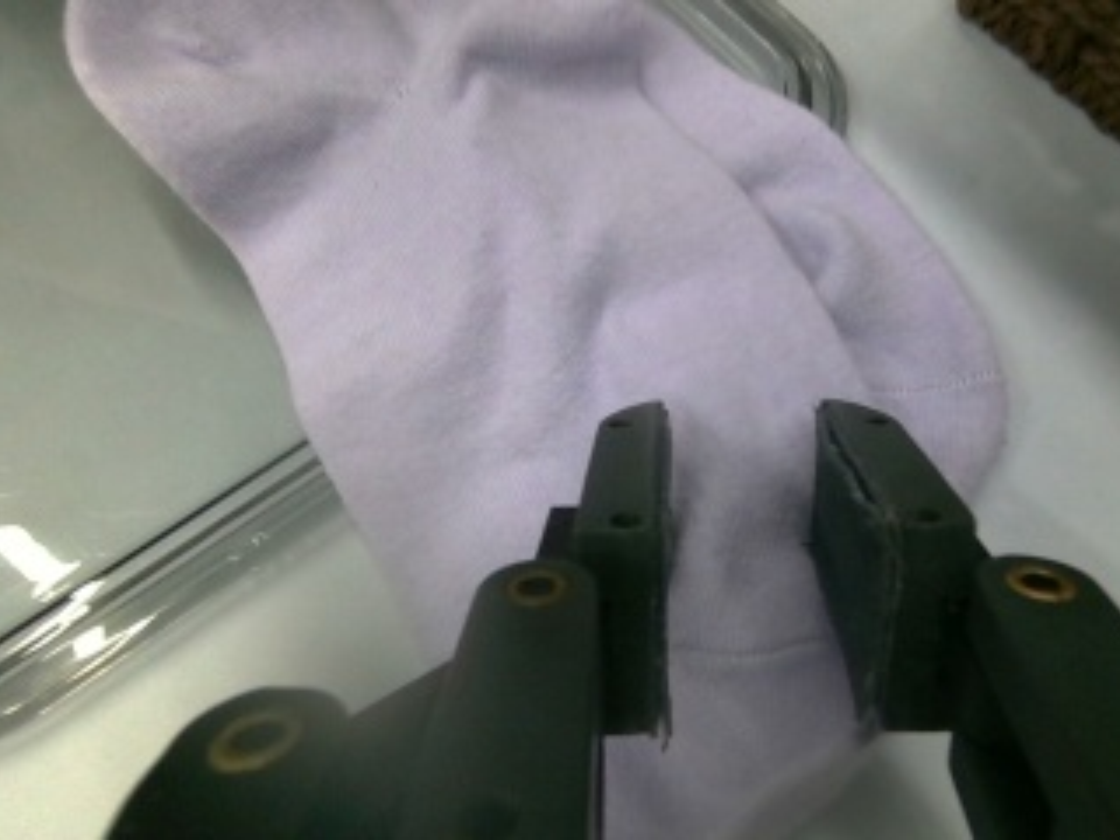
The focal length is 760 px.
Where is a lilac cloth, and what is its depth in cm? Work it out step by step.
Location: (547, 229)
Edge pixels: (329, 475), (849, 158)
Apparent size = sqrt((849 - 329)^2 + (475 - 158)^2) = 609 px
Real size: about 9.0 cm
Depth = focal length * real size / apparent size = 760 * 9.0 / 609 = 11.2 cm
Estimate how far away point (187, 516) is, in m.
0.124
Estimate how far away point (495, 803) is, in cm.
4.7
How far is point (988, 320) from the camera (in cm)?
13.0
